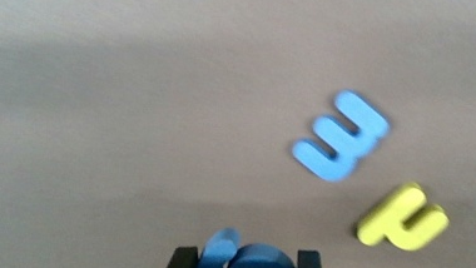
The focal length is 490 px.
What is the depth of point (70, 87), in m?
0.21
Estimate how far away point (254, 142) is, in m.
0.21
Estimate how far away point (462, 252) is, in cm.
21.3
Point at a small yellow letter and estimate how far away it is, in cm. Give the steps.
Location: (403, 219)
Endpoints: (378, 201), (422, 245)
Size in the image = √((422 - 378)² + (245 - 201)²) = 62 px
True size ≈ 2.6 cm
Depth = focal length × true size / size in the image = 490 × 2.6 / 62 = 20.5 cm
